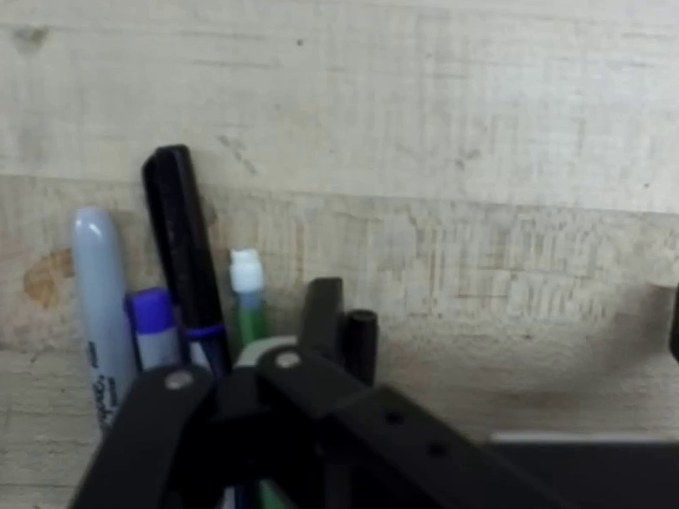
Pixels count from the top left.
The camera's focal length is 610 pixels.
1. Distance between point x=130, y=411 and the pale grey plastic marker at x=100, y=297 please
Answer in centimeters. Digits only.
6.0
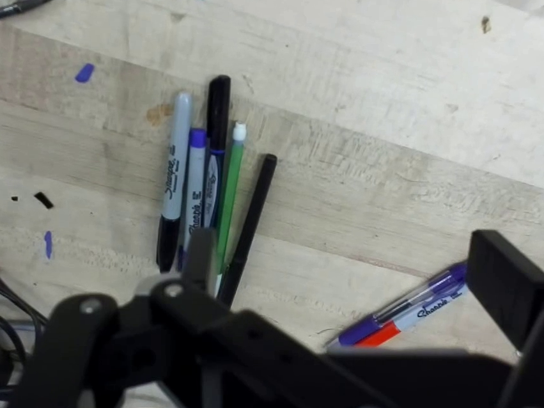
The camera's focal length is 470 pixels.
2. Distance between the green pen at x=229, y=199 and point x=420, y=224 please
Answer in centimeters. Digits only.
13.3
